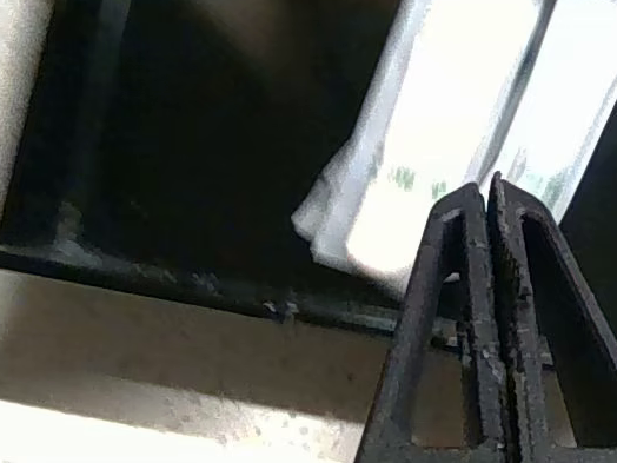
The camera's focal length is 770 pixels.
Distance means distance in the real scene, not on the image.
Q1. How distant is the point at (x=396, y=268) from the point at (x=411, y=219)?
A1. Around 0.015 metres

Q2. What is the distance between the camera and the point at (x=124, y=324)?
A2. Around 0.256 metres

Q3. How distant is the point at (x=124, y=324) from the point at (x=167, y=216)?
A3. Around 0.038 metres

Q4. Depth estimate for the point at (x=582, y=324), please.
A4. Around 0.096 metres

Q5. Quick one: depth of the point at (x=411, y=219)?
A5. Around 0.224 metres

